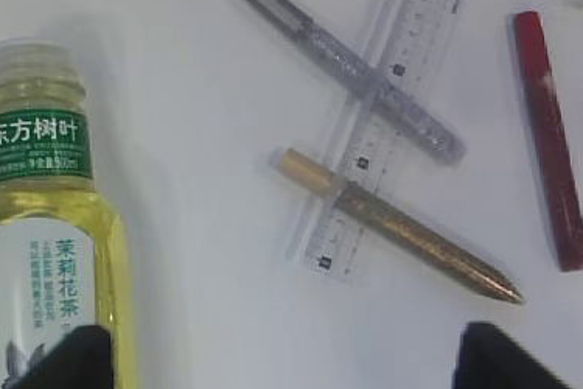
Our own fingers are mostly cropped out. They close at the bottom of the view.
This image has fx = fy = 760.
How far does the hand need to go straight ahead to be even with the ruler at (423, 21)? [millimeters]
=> Ignoring sideways offset, the ruler at (423, 21) is ahead of the fingertips along the approach axis by 277 mm.
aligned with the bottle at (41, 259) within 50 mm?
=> no
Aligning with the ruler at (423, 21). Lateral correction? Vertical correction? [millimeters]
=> For the TCP to aim directly at the ruler at (423, 21), the required in-plane correction is 71 mm to the right and 9 mm up.
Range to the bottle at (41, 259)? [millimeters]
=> The camera sees the bottle at (41, 259) at a depth of 278 mm.
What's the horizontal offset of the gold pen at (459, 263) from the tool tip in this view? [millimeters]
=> Laterally, the gold pen at (459, 263) lies away from the gripper tips by 84 mm to the right.
